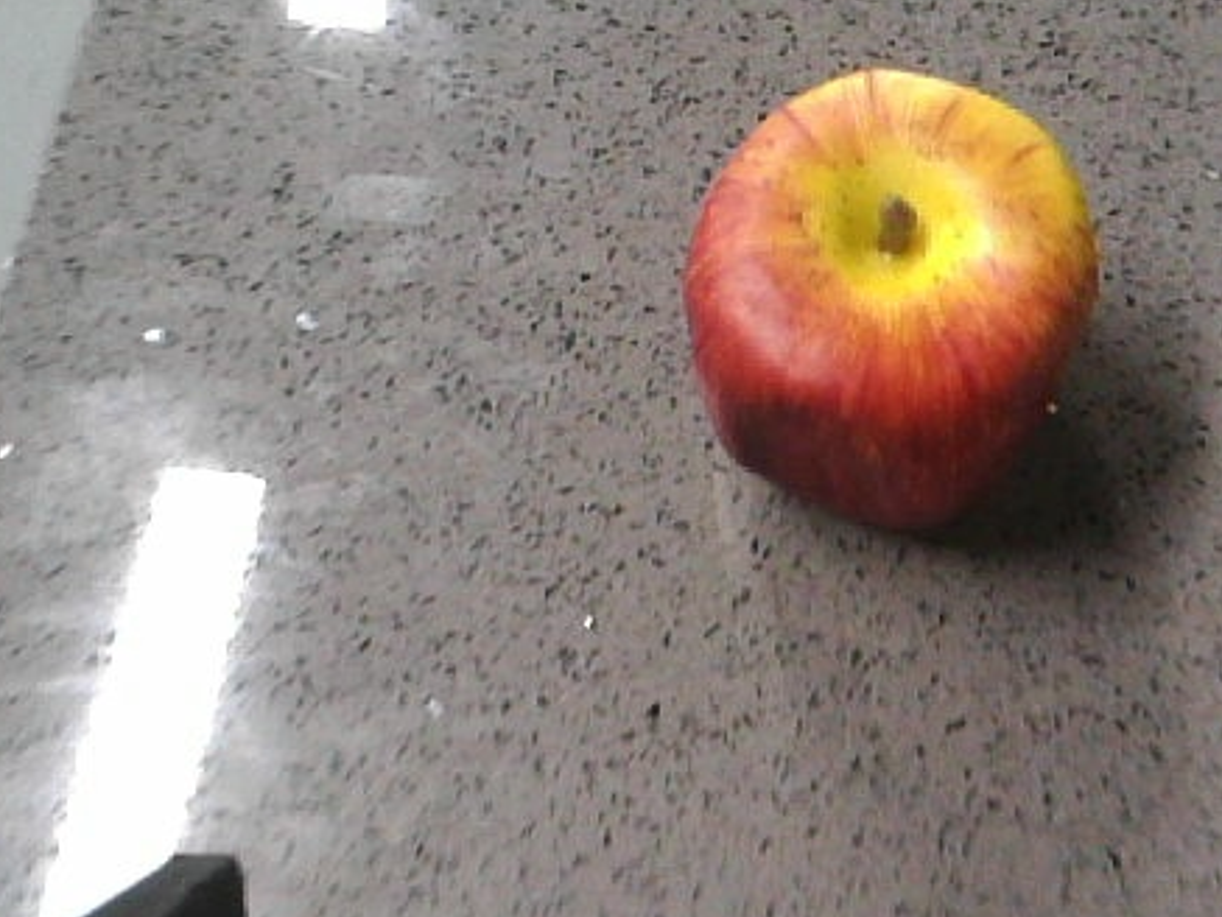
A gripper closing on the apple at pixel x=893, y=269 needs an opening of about 2.5in.
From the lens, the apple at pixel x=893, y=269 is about 8.5in away.
